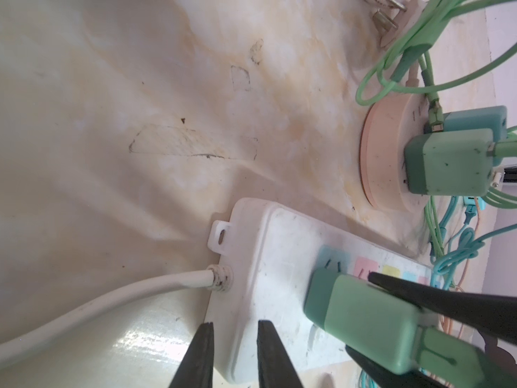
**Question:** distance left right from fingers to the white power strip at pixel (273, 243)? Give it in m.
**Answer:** Probably 0.019 meters to the right.

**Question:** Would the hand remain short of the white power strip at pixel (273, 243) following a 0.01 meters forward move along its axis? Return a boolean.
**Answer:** true

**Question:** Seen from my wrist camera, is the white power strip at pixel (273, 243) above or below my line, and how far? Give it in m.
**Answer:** Looks like 0.023 meters up.

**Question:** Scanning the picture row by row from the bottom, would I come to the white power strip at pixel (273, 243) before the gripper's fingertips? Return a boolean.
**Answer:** False.

